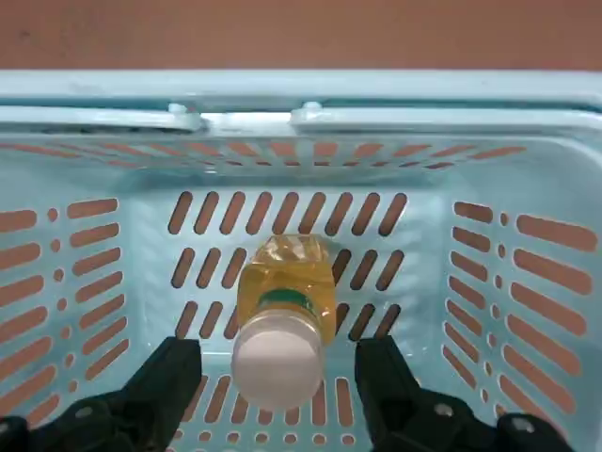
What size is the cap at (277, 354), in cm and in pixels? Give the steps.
Physical span ≈ 4.1 cm
Edges: (277, 310), (277, 409)
Span in pixels = 409 - 310 = 99 px
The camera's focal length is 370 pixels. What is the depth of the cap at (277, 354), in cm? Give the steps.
Distance = focal length * physical span / span in pixels = 370 * 4.1 / 99 = 15.3 cm
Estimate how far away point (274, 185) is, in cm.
29.6
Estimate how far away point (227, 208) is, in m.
0.300
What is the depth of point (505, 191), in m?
0.208
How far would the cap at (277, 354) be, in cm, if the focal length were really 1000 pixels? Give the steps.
Distance = focal length * physical span / span in pixels = 1000 * 4.1 / 99 = 41.4 cm
